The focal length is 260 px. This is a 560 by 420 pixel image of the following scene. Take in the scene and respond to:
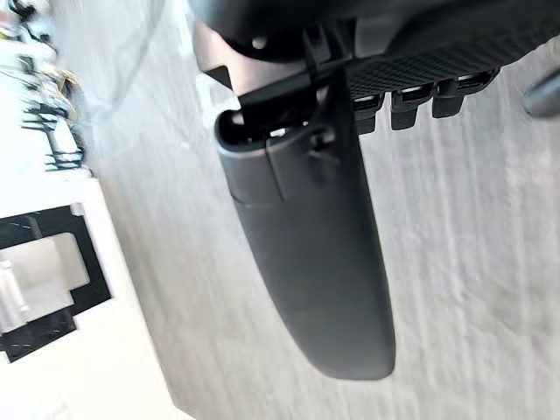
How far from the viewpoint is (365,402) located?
777 millimetres

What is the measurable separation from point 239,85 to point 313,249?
0.118 ft

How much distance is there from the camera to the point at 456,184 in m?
0.524

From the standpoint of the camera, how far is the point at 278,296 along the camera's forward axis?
66mm

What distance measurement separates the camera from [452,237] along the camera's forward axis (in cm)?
55.0

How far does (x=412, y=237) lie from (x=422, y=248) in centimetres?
3.0

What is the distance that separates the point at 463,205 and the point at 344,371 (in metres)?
0.563

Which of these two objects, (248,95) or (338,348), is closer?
(248,95)

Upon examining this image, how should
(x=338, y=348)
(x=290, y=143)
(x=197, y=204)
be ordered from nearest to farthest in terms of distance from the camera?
(x=290, y=143) < (x=338, y=348) < (x=197, y=204)

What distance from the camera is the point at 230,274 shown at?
963 millimetres

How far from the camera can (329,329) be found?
0.069m

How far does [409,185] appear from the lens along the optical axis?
570mm

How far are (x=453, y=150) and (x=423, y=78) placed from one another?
0.534 metres

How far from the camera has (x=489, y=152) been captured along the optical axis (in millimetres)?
485

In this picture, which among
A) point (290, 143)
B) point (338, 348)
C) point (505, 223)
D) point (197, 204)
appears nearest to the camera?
point (290, 143)

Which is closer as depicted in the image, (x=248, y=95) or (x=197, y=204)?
(x=248, y=95)

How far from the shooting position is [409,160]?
55.9 centimetres

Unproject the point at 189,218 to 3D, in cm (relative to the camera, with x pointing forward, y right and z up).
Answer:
(101.4, -37.1, -2.0)

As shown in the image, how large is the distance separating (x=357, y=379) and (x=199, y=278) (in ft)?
3.506

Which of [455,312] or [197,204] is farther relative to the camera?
[197,204]

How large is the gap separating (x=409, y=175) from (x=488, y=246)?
8.03 inches

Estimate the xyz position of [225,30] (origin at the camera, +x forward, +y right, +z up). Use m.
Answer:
(0.043, -0.010, 0.029)

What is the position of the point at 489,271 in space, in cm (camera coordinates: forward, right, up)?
(53.1, 40.7, -11.8)
